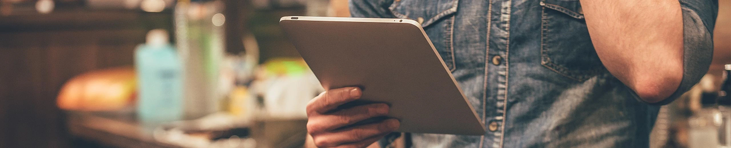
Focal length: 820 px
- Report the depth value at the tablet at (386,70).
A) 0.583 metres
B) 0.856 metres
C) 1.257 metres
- B
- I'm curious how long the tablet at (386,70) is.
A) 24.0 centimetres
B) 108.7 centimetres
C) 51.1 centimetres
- A
